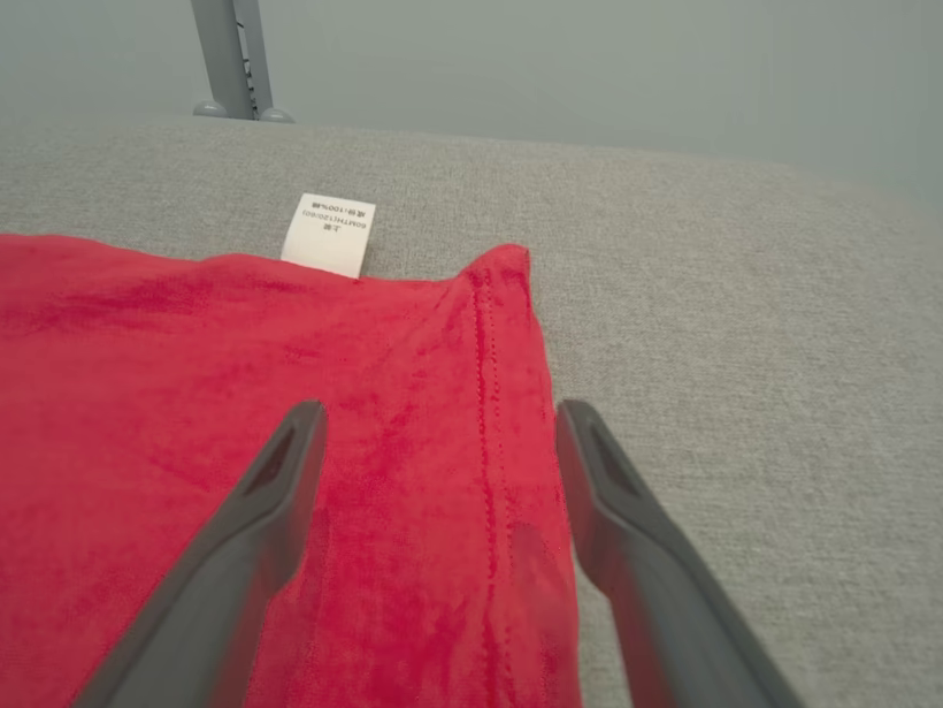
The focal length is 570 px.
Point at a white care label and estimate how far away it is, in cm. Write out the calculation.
Location: (324, 245)
Edge pixels: (290, 223), (367, 242)
Size in the image = sqrt((367 - 290)^2 + (242 - 223)^2) = 79 px
True size ≈ 2.5 cm
Depth = focal length * true size / size in the image = 570 * 2.5 / 79 = 18.0 cm
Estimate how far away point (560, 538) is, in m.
0.127
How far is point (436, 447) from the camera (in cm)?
14.1
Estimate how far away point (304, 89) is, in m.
0.574
